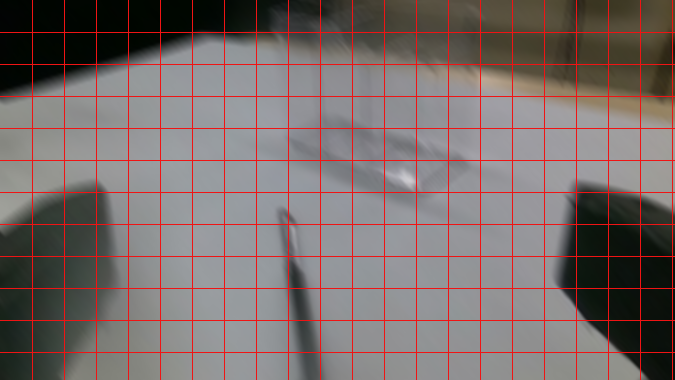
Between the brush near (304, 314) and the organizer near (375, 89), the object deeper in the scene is the organizer.
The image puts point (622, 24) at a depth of fifty-one inches.
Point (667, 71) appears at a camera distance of fifty-one inches.
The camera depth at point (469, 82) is twelve inches.
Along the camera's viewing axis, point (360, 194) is twelve inches out.
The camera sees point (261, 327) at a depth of eight inches.
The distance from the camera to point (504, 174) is twelve inches.
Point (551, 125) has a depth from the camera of fifteen inches.
